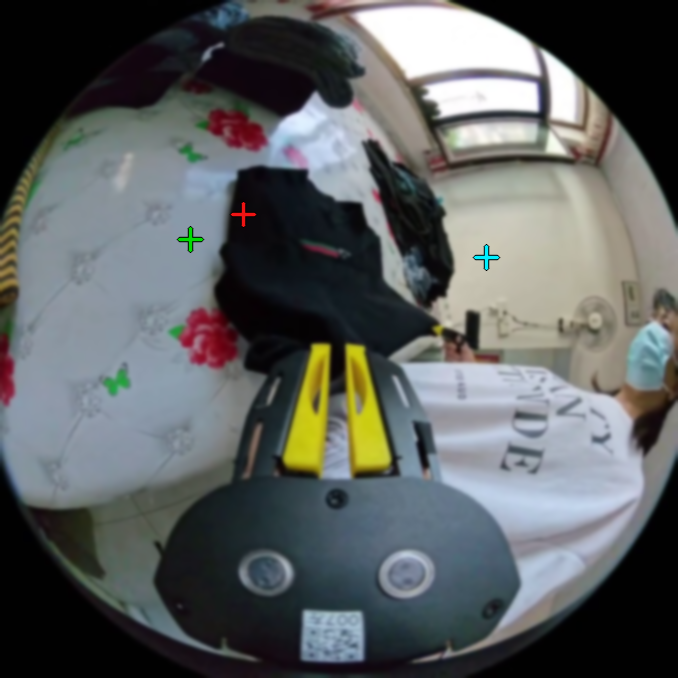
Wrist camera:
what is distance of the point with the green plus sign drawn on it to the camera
I'd estimate 23.7 centimeters.

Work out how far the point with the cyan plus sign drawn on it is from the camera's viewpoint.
I'd say 180.4 centimeters.

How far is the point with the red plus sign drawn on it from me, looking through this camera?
It's about 28.4 centimeters away.

